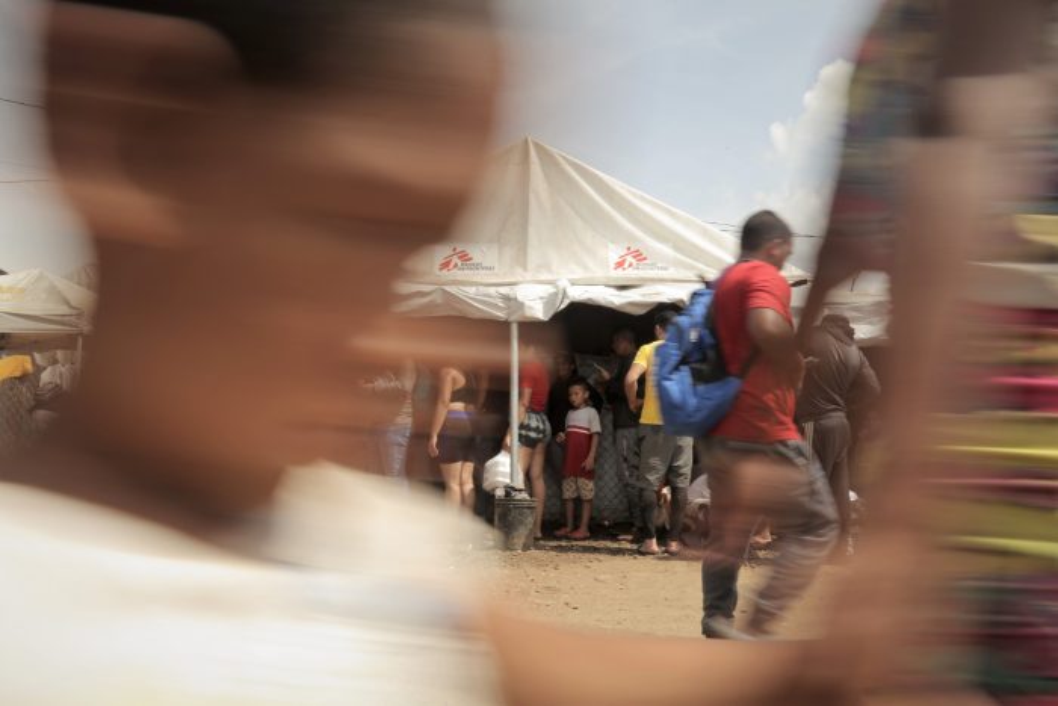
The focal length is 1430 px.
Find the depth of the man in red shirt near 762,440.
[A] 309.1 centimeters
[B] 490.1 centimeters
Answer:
[B]
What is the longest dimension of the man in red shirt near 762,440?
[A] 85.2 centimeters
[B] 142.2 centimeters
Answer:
[B]
